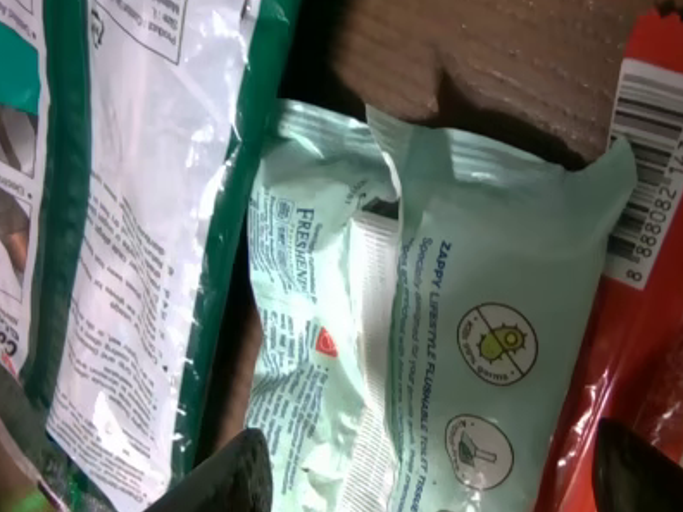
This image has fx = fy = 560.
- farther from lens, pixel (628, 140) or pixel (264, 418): Pixel (264, 418)
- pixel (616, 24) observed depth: 87 mm
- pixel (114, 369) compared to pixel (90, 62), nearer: Pixel (90, 62)
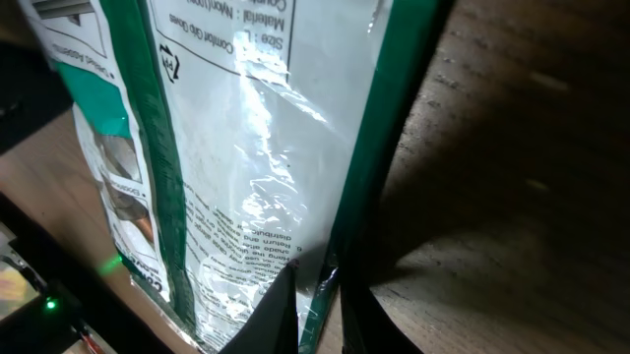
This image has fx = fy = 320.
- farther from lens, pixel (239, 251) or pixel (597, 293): Pixel (239, 251)
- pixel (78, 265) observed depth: 329 mm
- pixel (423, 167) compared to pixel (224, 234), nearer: Pixel (423, 167)
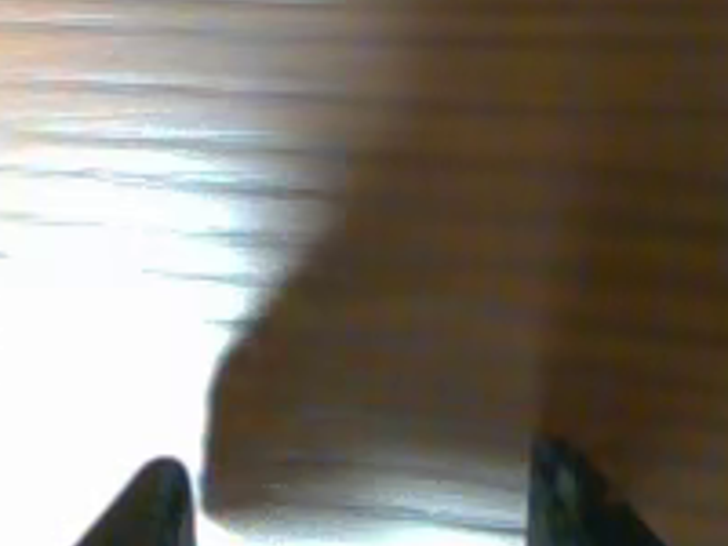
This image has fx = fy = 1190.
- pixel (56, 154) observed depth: 99 mm
